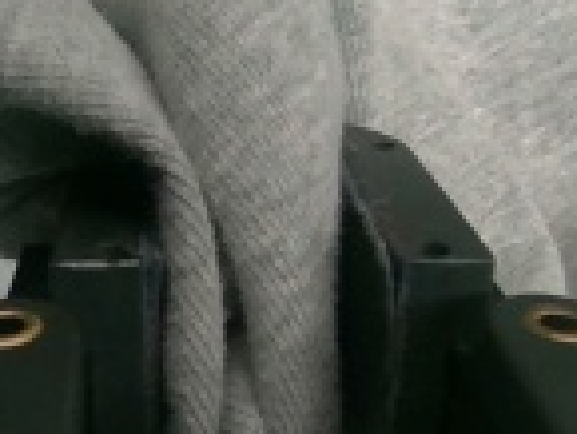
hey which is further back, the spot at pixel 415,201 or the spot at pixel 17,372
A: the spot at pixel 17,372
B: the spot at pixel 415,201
B
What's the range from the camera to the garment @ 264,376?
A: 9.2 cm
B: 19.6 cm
A
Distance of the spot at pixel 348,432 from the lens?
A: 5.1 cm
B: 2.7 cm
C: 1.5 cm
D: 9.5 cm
D
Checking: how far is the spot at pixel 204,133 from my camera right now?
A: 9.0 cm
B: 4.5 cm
A
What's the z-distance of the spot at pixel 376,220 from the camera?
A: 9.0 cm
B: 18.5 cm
A
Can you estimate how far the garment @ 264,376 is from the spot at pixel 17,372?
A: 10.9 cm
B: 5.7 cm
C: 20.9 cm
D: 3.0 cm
D
